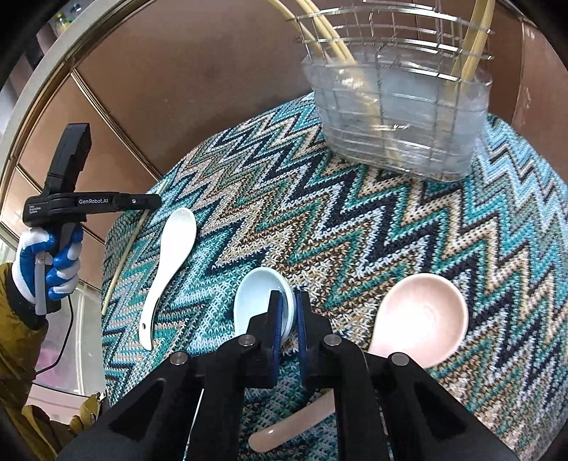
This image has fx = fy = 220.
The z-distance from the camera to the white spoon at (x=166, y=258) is 0.21 meters.
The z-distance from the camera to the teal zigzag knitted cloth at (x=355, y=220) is 0.17 meters.
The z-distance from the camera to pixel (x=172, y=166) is 0.33 meters.
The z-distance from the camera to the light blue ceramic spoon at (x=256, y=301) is 0.14 meters.
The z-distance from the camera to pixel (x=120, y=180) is 0.30 meters.
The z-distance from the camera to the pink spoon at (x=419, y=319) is 0.11 meters.
